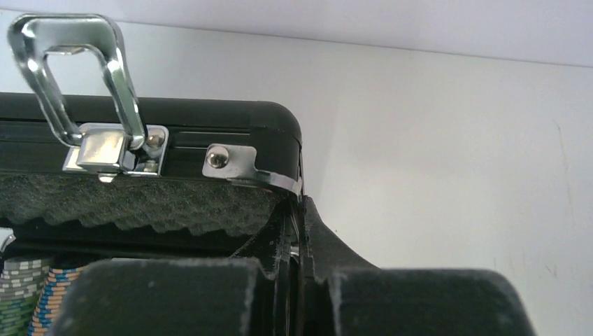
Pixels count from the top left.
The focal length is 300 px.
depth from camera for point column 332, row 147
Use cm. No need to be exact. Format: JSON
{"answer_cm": 35}

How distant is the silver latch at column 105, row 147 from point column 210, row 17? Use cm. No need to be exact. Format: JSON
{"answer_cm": 36}

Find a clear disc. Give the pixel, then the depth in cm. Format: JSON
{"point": null, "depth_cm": null}

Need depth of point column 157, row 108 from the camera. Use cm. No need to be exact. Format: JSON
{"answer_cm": 12}

